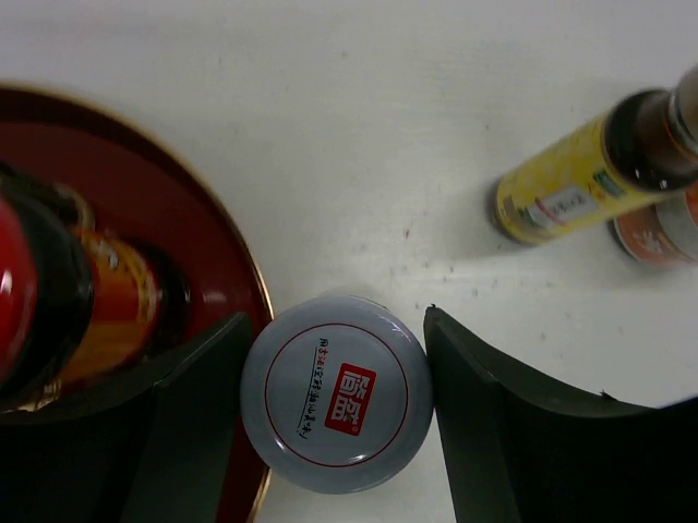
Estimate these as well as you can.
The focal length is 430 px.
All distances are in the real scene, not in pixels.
Q1. Please compute the straight-line distance between the spot at pixel (194, 472) and the spot at pixel (551, 439). Answer in a sentence.
A1. The estimated distance from the spot at pixel (551, 439) to the spot at pixel (194, 472) is 7.8 cm.

Q2. The spot at pixel (194, 472) or the spot at pixel (154, 84), farther from camera? Answer in a sentence.
A2. Checking the spot at pixel (194, 472) against the spot at pixel (154, 84), the farther from the camera turns out to be the spot at pixel (154, 84).

Q3. What's the distance from my viewpoint to the spot at pixel (293, 270)? Answer in a sentence.
A3. The spot at pixel (293, 270) sits 23.5 cm from the camera.

Q4. Give me the range from the camera to the spot at pixel (300, 60). Answer in a sentence.
A4. The estimated depth of the spot at pixel (300, 60) from the camera is 24.8 cm.

Q5. which one is more distant the spot at pixel (300, 89) or the spot at pixel (551, 439)
Answer in a sentence.
A5. Checking the spot at pixel (300, 89) against the spot at pixel (551, 439), the farther from the camera turns out to be the spot at pixel (300, 89).

Q6. From where this photo was taken, how far away is the spot at pixel (144, 47)? Answer in a sentence.
A6. From where the picture was taken, the spot at pixel (144, 47) is about 24.4 cm away.

Q7. Find the distance between the spot at pixel (144, 47) and the spot at pixel (154, 84). Answer in a sentence.
A7. The direct distance between the spot at pixel (144, 47) and the spot at pixel (154, 84) works out to 2.4 cm.

